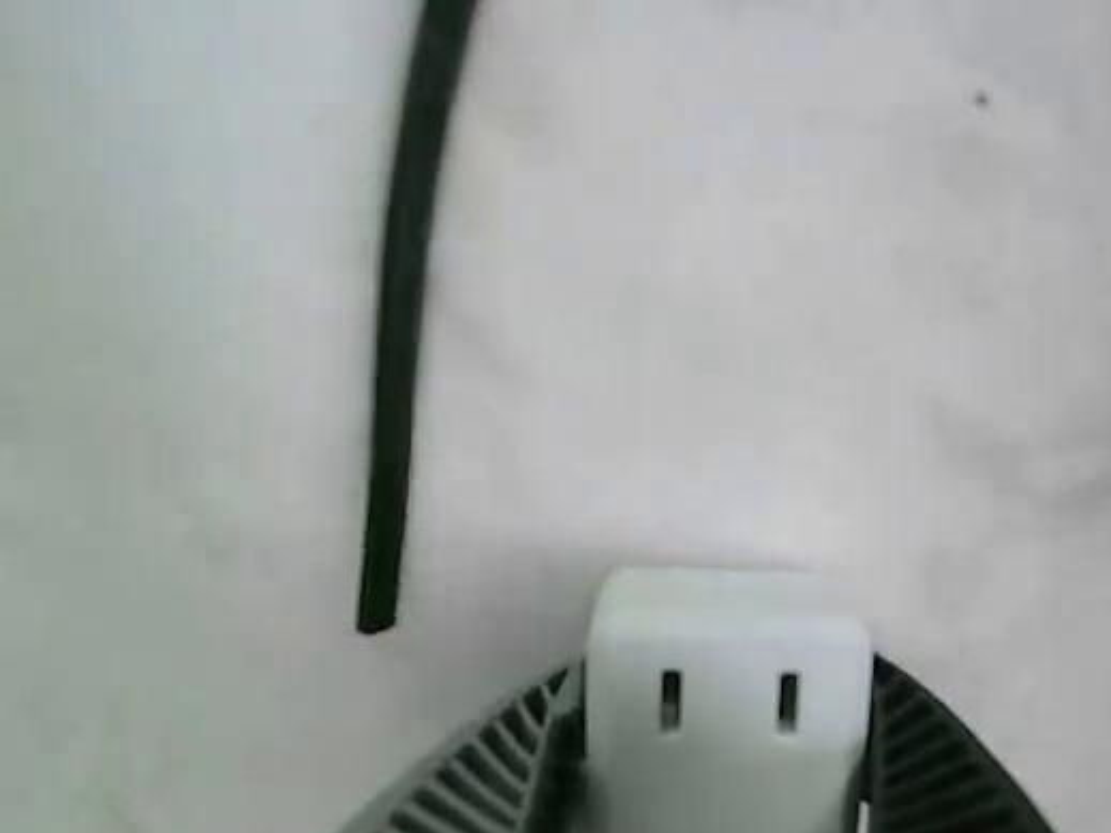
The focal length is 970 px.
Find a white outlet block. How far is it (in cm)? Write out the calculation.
Position in the image: (724, 675)
Opposite edges: (591, 794), (855, 794)
Apparent size = 855 - 591 = 264 px
Real size: about 2.9 cm
Distance = focal length * real size / apparent size = 970 * 2.9 / 264 = 10.7 cm
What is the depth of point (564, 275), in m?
0.095
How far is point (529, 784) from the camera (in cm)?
10.0
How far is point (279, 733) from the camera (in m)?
0.123
